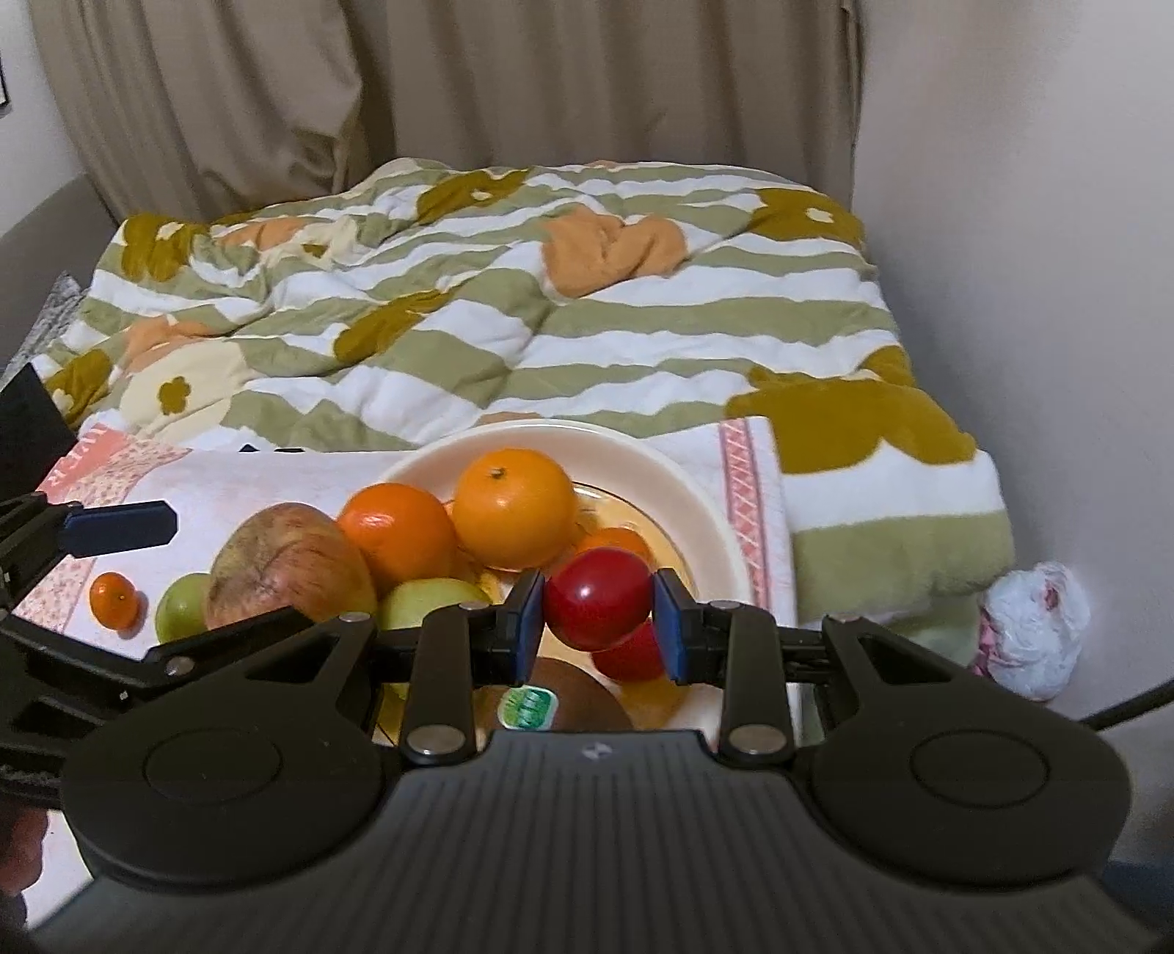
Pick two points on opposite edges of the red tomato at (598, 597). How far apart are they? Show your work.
True span ≈ 2.4 cm
Opposite edges: (567, 564), (631, 633)
Apparent span = √((631 - 567)² + (633 - 564)²) = 94 px
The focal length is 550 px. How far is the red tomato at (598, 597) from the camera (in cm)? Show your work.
Depth = focal length · true span / apparent span = 550 · 2.4 / 94 = 14.0 cm
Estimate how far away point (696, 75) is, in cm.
101.9
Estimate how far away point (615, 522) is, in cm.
27.0
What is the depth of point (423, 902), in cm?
3.3
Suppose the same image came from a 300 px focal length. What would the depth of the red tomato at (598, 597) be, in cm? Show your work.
Depth = focal length · true span / apparent span = 300 · 2.4 / 94 = 7.7 cm
